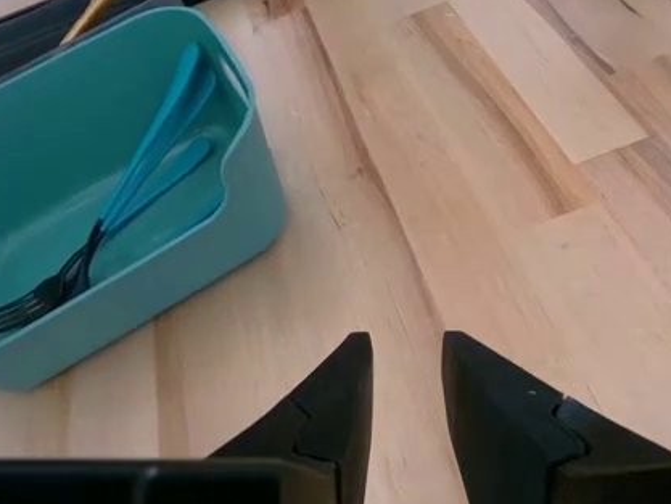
left or right from the jaws to the dark fork at pixel (16, 309) - Left
remaining stroke from the fingertips to the dark fork at pixel (16, 309) - 16 centimeters
